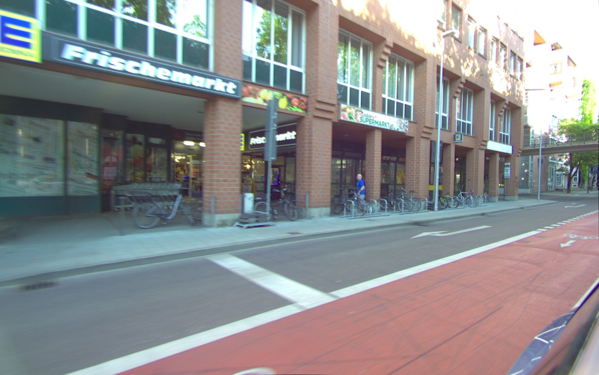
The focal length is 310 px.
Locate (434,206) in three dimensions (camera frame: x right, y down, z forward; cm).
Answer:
(712, 109, 1588)

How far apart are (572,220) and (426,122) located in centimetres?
731

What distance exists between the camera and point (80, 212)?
409 inches

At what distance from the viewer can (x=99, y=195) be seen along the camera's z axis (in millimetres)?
11538

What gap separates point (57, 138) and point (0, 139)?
1.35 metres

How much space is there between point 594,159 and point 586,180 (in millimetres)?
10909

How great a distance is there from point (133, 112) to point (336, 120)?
25.2ft

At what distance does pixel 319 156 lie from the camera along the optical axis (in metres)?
11.5

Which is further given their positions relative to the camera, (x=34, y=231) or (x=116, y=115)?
(x=116, y=115)

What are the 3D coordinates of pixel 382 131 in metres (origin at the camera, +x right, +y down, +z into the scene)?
(4.00, -2.35, 14.31)

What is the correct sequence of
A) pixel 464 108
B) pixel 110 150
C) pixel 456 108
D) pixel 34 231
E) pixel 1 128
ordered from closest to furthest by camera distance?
1. pixel 34 231
2. pixel 1 128
3. pixel 110 150
4. pixel 456 108
5. pixel 464 108

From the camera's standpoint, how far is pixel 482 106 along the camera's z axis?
20511 mm

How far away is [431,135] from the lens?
647 inches

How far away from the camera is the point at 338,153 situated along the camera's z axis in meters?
18.1

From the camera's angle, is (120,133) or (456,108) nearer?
(120,133)

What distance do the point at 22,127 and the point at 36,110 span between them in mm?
620

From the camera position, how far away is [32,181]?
9627mm

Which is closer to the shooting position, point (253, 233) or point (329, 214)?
point (253, 233)

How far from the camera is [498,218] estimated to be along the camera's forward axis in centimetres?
1385

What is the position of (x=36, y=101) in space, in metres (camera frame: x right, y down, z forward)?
(-8.05, -2.46, 9.63)

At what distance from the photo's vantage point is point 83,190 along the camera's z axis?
10454mm

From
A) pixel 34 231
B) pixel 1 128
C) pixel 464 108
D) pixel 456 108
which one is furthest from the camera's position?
pixel 464 108

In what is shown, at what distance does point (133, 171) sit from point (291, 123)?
7.01 metres
